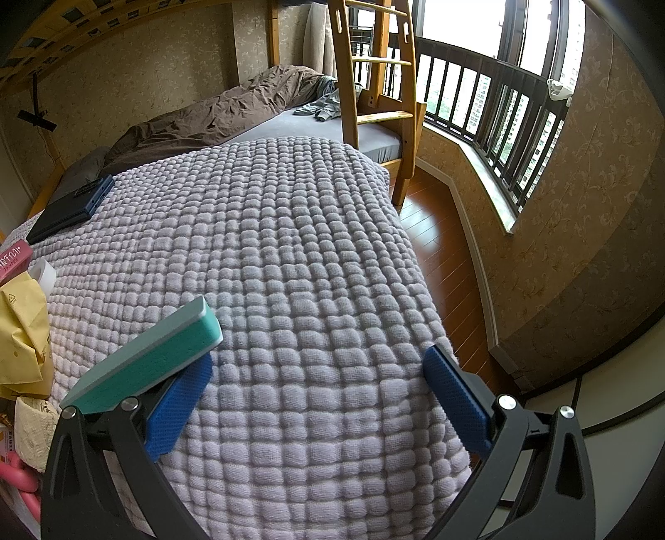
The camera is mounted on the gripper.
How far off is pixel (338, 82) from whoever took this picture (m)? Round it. 0.79
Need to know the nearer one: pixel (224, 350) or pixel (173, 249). pixel (224, 350)
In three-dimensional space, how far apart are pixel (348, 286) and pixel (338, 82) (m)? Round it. 1.02
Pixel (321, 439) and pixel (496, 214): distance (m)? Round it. 1.37
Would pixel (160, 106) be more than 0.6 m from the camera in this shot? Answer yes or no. yes
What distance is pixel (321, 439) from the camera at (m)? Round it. 0.09
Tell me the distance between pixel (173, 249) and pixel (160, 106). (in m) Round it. 2.38
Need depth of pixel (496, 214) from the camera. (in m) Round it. 1.05
